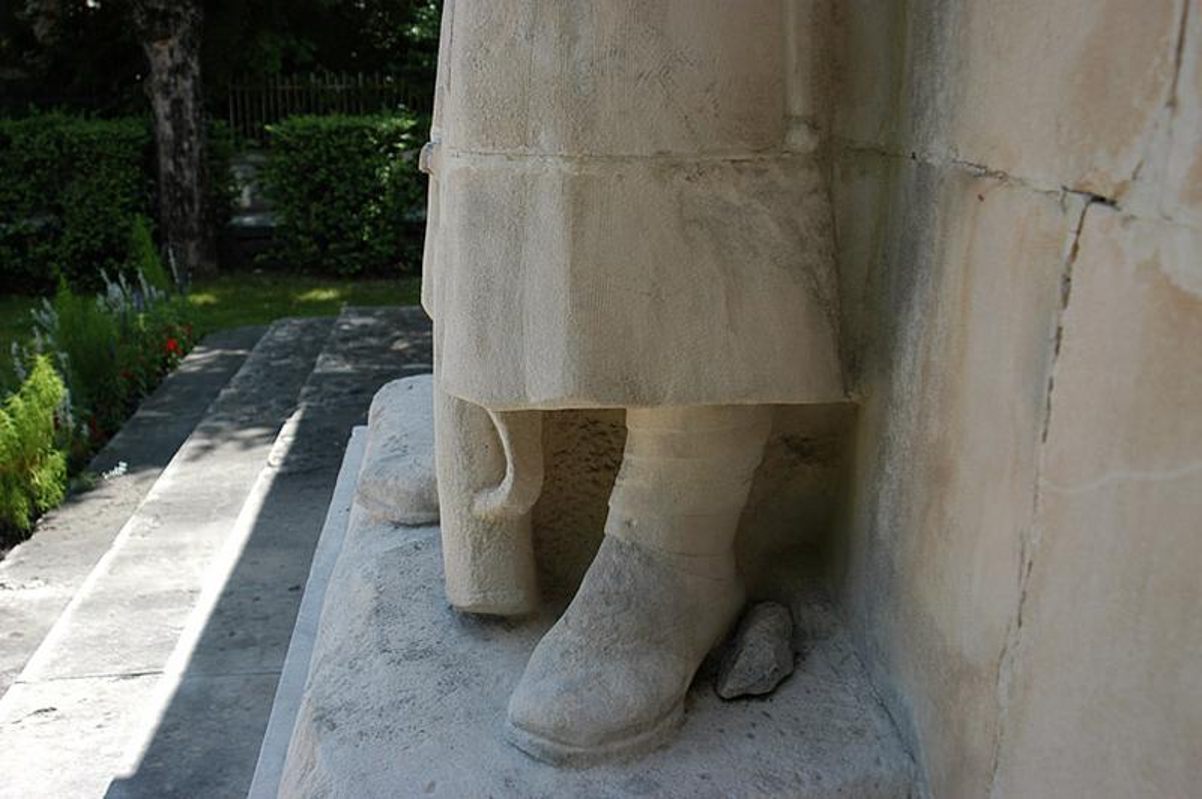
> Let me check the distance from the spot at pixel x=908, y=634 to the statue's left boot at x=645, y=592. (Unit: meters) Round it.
0.3 m
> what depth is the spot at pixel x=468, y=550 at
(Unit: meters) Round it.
2.2 m
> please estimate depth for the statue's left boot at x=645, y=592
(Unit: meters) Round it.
2.1 m
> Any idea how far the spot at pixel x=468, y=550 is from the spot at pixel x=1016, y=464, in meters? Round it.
0.6 m
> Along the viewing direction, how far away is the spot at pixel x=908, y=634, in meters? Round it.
2.1 m
